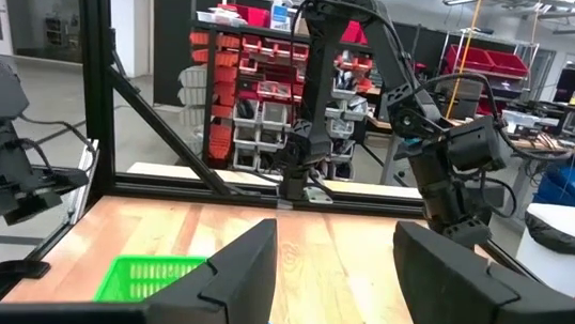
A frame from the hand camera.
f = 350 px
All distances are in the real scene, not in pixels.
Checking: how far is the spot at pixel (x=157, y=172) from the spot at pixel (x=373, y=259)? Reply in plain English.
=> Straight line: 18.9 inches.
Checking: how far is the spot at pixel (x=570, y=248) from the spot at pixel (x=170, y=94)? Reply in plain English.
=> Straight line: 169.1 inches.
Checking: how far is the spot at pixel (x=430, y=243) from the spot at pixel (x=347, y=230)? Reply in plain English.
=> Straight line: 22.7 inches.
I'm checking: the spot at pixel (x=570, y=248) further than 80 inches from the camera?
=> No.
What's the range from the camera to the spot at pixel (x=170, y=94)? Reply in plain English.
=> Its depth is about 177.6 inches.
